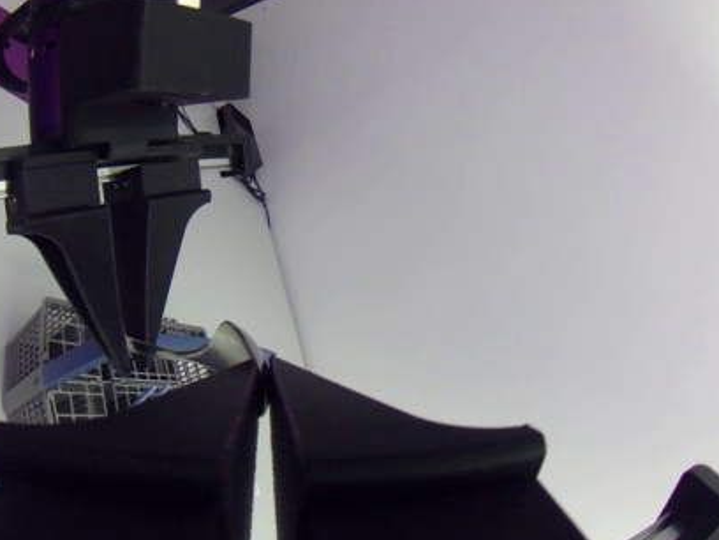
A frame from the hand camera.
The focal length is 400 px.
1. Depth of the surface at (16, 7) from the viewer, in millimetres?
459
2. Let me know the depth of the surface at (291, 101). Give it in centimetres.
127.8
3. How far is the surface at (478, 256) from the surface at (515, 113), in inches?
15.2
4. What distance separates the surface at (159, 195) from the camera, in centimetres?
13.8
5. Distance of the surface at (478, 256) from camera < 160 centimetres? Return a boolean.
True
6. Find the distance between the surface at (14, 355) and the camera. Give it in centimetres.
29.1
